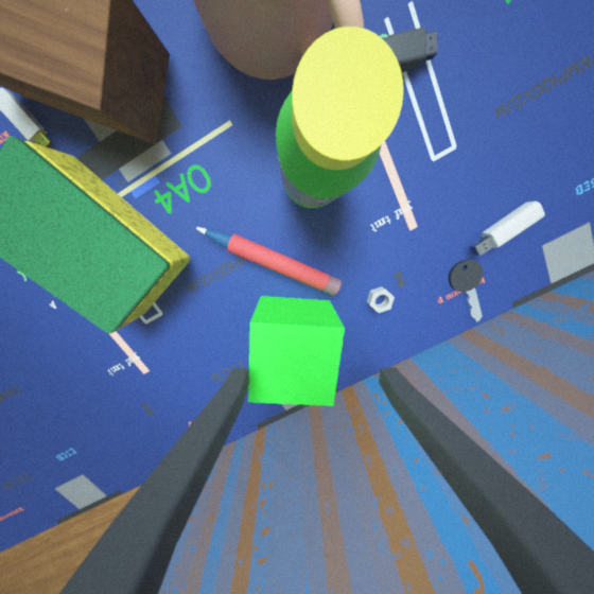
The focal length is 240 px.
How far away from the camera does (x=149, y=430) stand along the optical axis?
21.6 centimetres

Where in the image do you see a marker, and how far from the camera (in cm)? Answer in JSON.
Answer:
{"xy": [275, 261], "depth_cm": 16.3}

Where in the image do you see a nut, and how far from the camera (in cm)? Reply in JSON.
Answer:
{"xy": [384, 302], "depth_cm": 18.5}

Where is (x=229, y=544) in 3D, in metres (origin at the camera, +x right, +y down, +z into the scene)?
(-0.139, 0.510, 0.490)

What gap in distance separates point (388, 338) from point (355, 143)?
0.16 m

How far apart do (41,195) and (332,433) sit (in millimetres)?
659

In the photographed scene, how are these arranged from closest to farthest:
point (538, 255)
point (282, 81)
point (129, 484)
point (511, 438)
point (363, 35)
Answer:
1. point (363, 35)
2. point (282, 81)
3. point (538, 255)
4. point (129, 484)
5. point (511, 438)

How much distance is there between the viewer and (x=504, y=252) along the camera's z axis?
0.18m

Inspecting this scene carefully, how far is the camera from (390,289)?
0.606 ft

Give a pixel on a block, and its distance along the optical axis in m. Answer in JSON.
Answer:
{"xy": [294, 351], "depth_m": 0.138}

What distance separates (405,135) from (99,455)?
36.6 cm

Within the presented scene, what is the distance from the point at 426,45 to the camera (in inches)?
5.32

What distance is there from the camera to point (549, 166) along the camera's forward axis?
16.3 centimetres

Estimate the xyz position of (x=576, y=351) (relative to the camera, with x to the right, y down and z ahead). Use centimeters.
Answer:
(56.3, 11.0, 47.9)

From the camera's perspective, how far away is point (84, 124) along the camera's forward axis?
5.84 inches

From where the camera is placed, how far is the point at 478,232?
0.17m

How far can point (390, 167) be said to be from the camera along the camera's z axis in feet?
0.53

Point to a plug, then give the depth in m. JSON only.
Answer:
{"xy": [508, 227], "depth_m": 0.163}

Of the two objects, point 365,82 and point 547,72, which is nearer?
point 365,82

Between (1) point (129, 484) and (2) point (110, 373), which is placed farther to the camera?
(1) point (129, 484)

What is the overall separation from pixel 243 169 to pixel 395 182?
0.10 metres

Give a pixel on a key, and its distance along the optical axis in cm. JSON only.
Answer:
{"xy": [468, 283], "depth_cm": 18.2}

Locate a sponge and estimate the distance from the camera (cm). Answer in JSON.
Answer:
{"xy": [81, 237], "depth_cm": 13.2}
